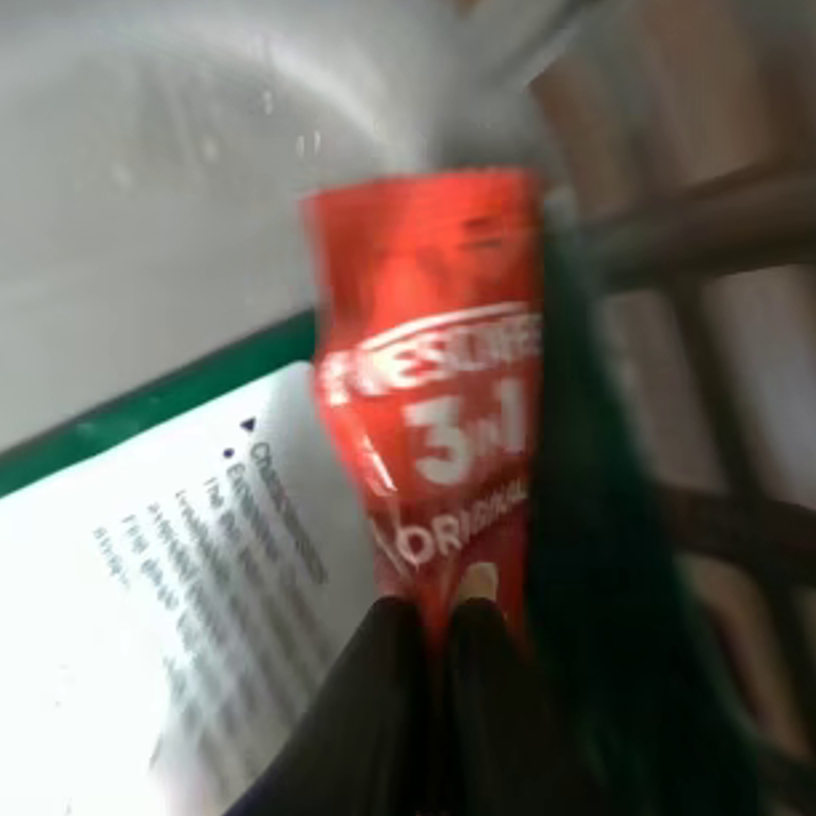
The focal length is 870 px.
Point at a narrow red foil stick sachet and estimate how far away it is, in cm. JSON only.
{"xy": [425, 236], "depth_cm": 9.3}
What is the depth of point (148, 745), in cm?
10.8
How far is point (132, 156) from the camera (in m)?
0.115
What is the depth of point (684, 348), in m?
0.103
